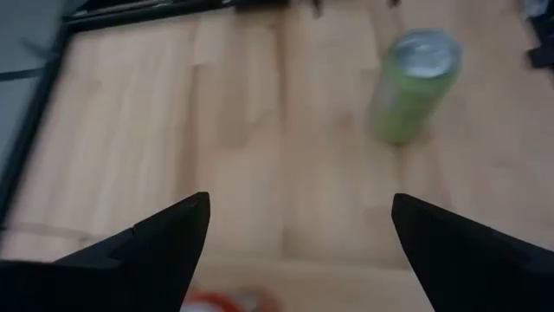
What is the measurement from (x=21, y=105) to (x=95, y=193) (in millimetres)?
220

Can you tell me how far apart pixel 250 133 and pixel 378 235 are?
0.663 feet

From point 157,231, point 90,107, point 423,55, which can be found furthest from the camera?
point 90,107

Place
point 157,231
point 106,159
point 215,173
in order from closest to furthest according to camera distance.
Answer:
point 157,231, point 215,173, point 106,159

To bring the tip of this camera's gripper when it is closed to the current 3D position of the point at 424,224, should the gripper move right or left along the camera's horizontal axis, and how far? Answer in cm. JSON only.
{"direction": "right", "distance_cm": 3.5}

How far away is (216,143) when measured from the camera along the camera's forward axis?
0.382m

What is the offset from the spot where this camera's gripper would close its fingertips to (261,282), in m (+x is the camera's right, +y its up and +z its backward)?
(-0.027, -0.099, -0.158)

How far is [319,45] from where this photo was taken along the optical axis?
41.8cm

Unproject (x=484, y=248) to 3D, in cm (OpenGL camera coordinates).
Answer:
(4.9, -2.1, -6.6)

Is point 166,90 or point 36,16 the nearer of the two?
point 166,90

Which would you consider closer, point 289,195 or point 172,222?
point 172,222

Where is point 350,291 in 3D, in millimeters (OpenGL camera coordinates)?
(64, -120, -252)

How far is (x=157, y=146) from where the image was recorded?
395 mm

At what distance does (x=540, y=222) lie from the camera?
0.935 feet

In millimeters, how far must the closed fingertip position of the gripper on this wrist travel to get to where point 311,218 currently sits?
221

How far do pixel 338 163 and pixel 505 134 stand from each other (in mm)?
197

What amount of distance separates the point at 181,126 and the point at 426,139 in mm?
325

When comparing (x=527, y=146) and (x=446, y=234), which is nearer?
(x=446, y=234)

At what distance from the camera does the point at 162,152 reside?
1.280 ft

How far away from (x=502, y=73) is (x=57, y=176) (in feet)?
2.050

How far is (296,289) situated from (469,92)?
12.54 inches

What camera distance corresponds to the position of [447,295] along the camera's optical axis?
78mm

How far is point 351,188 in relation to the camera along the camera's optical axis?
0.330 meters

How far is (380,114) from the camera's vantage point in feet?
1.017

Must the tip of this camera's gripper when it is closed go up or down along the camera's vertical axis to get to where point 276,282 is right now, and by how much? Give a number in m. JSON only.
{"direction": "down", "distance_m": 0.098}

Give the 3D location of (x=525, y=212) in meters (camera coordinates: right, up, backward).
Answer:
(0.258, -0.056, -0.290)

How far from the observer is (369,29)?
16.35 inches
